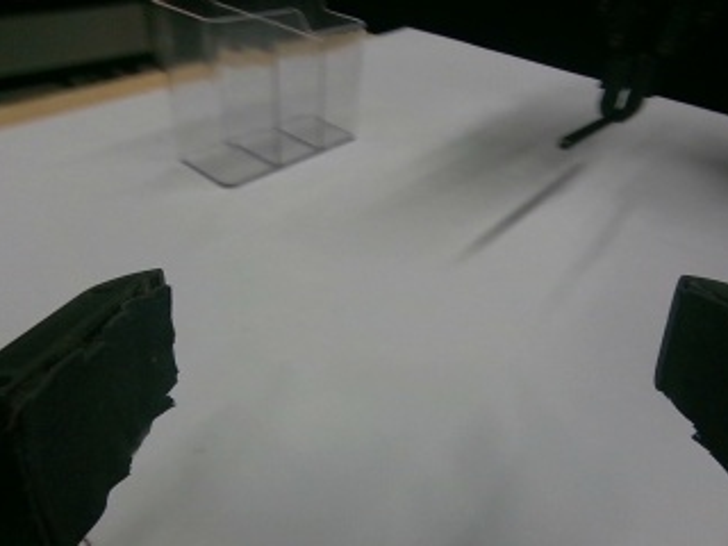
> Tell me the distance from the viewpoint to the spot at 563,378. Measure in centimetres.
22.1cm.
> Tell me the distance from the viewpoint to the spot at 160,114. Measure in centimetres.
40.6cm.
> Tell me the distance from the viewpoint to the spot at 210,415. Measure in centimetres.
19.3cm.
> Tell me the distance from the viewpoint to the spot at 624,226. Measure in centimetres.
32.5cm.
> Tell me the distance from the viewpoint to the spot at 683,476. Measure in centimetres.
18.7cm.
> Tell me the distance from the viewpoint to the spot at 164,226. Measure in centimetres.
28.7cm.
